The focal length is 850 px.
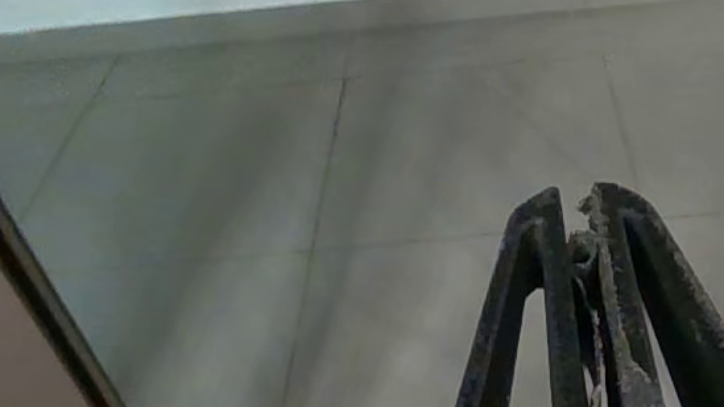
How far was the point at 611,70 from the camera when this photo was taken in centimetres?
161.2

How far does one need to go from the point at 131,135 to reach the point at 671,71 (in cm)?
107.5

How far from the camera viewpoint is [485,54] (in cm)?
173.2

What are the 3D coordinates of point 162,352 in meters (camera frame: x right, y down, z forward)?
(-0.298, 0.230, 1.363)

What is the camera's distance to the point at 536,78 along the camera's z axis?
5.419 feet

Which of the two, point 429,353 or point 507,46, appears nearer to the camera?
point 429,353

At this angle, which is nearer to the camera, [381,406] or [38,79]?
[381,406]

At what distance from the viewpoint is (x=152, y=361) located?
1.356m

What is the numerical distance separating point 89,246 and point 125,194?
0.133 metres

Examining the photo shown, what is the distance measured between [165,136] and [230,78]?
0.193 m

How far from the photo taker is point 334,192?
152.3 centimetres

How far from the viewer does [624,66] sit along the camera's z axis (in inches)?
63.65

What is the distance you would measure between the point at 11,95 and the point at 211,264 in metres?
0.795

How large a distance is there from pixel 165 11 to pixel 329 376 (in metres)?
1.245

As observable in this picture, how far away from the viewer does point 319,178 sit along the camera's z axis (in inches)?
61.38

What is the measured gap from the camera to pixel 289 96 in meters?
1.765

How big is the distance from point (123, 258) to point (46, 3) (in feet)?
3.146

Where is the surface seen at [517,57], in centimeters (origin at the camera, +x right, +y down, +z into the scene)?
(31.7, -29.7, 170.4)

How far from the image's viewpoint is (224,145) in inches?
67.24

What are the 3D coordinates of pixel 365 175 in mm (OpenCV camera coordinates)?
(12, -49, 1537)

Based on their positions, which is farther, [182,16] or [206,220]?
[182,16]
